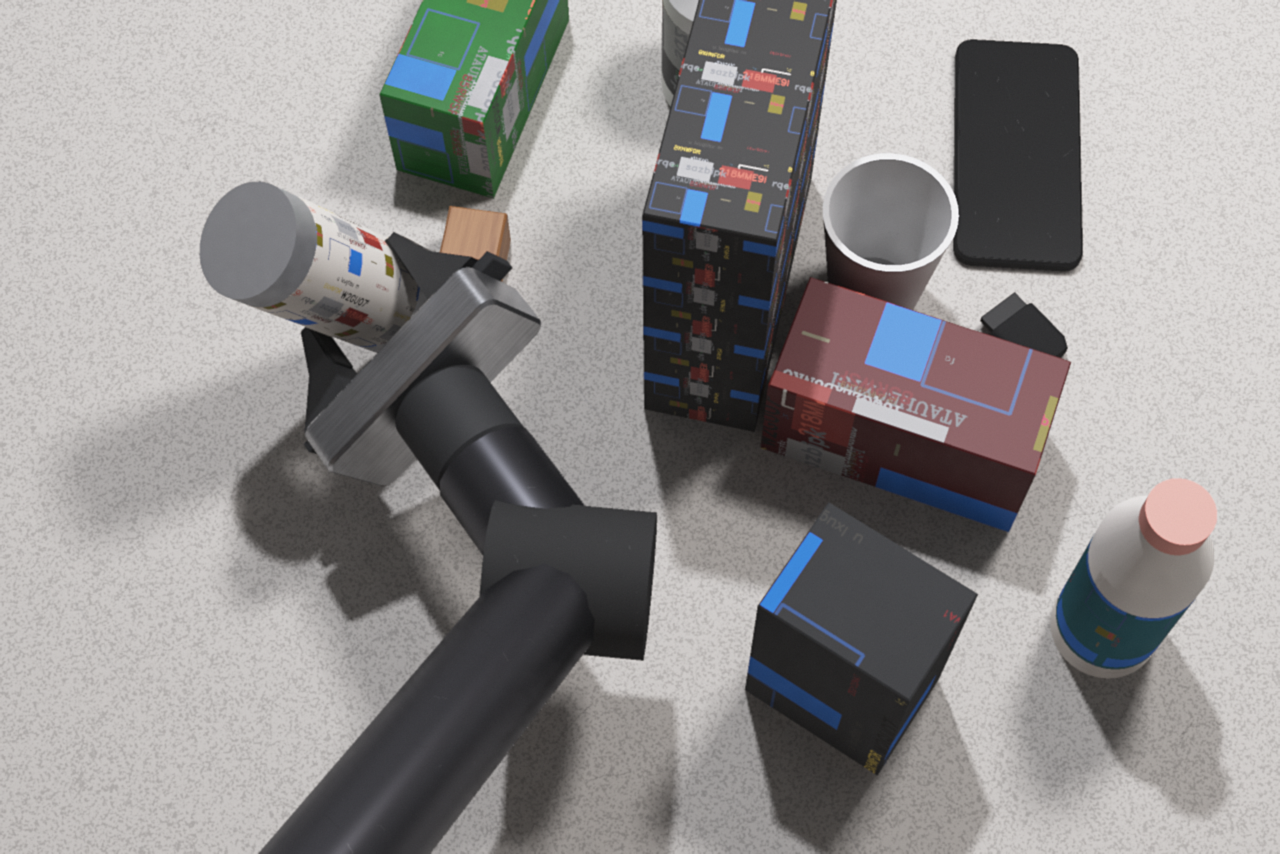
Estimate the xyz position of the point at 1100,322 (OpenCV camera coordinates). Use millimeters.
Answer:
(243, -55, 1041)

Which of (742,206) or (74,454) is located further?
(74,454)

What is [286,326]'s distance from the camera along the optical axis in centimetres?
104.3

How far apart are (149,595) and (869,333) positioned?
1.243 ft

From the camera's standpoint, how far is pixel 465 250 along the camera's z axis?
1025mm

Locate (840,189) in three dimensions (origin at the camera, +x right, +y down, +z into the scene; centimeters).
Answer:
(10.0, -11.8, 98.4)

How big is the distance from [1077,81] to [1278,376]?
19.9cm

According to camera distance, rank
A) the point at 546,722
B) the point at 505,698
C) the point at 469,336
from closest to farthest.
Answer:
the point at 505,698 < the point at 469,336 < the point at 546,722

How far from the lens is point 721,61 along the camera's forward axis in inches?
34.20

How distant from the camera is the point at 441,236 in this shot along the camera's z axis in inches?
41.90

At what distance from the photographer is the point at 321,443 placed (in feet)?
2.981

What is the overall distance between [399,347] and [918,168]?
277mm

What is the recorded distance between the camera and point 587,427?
101.8cm

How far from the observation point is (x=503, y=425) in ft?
2.897

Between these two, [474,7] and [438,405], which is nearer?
[438,405]

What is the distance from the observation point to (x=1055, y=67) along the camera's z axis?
109.6 cm

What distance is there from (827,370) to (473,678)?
0.261 m
